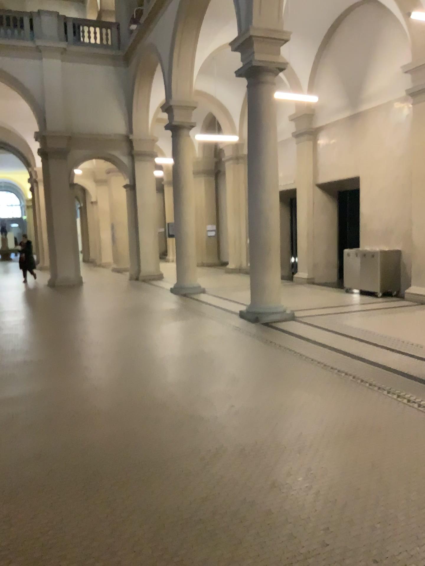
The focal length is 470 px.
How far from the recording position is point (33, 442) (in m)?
3.64

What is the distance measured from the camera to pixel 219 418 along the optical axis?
3996 millimetres

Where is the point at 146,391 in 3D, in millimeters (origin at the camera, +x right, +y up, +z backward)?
(-647, -1134, -4695)

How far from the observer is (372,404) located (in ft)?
13.8

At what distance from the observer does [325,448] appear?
3395 millimetres

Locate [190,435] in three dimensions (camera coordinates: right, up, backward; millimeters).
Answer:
(-164, -1228, -3668)

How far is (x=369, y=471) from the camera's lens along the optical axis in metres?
3.07

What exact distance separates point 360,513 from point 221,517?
2.54ft

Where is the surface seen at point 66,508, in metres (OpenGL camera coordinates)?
(-0.84, -1.35, -2.76)

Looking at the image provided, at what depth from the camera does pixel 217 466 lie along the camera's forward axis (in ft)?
10.4

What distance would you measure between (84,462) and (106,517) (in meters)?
0.71

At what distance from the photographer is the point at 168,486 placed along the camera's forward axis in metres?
2.95

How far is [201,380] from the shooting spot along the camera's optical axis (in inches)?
196

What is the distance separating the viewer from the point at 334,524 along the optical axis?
8.33 ft
